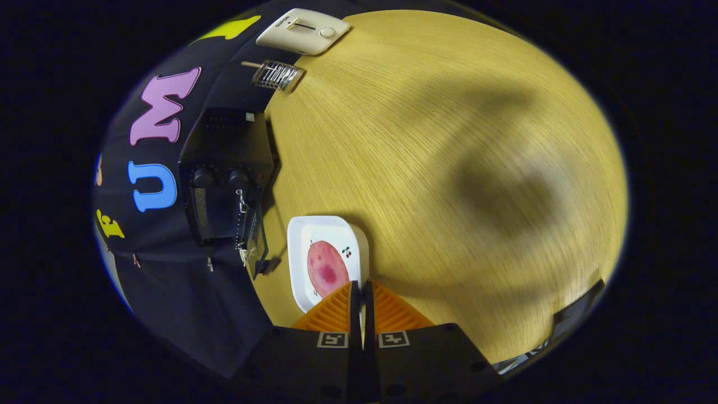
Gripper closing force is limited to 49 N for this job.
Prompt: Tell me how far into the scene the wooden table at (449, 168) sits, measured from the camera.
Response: 4.8 in.

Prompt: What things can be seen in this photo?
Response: There is a wood-grain table, a dish with a pinkish-red oval item, a black box-like appliance with knobs, a metal wire item, a pale toaster-like object, coloured letters on dark cloth, and the gripper.

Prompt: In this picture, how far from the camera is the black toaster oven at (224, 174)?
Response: 9.8 in.

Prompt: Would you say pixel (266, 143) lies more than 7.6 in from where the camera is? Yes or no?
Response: Yes.

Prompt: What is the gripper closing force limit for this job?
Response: 49 N

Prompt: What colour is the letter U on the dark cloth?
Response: The letter U is blue.

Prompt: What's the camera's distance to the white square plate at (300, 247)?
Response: 9.1 in.

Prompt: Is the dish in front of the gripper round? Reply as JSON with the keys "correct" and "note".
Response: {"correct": false, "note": "The dish is roughly square with rounded corners, not round."}

